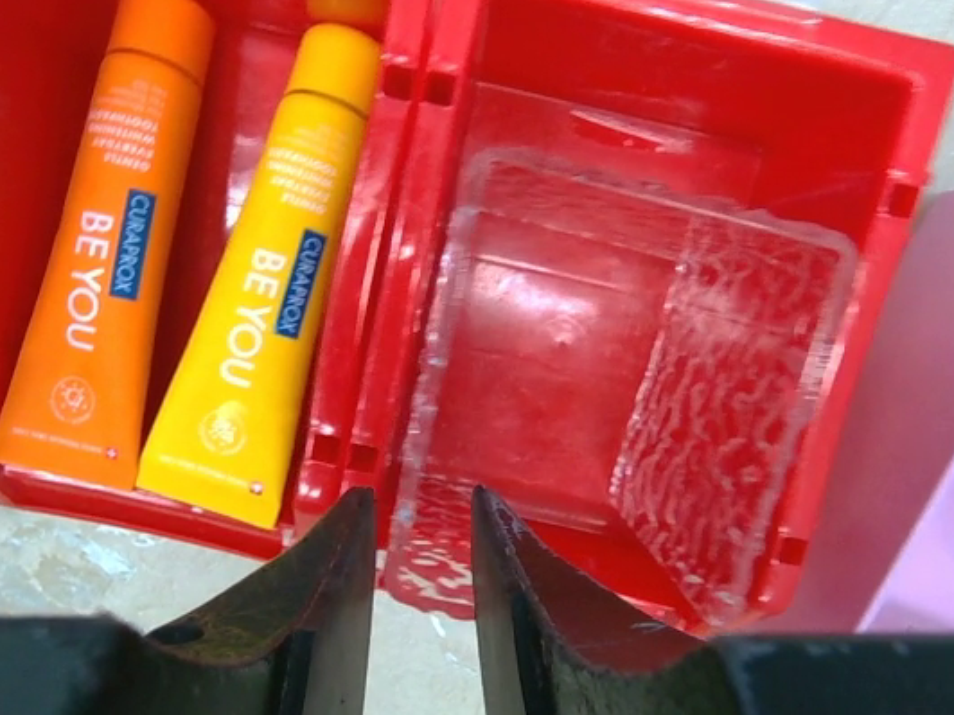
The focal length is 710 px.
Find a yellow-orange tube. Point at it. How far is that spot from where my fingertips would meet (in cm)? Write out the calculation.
Where the fingertips would meet: pixel (420, 502), depth ≈ 14.9 cm
Yellow-orange tube: pixel (220, 446), depth ≈ 21.3 cm
Ahead = object depth - fingertip depth = 21.3 - 14.9 = 6.4 cm
Right of the fingertips ≈ -6.1 cm
Down from the fingertips ≈ -0.9 cm
Total distance = sqrt(ahead^2 + right^2 + down^2) = sqrt(6.4^2 + (-6.1)^2 + (-0.9)^2) = 8.9 cm
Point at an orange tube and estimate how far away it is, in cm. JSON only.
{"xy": [72, 414], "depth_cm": 21.2}
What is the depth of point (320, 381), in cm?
17.4
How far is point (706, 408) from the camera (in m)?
0.19
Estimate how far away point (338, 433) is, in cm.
17.6
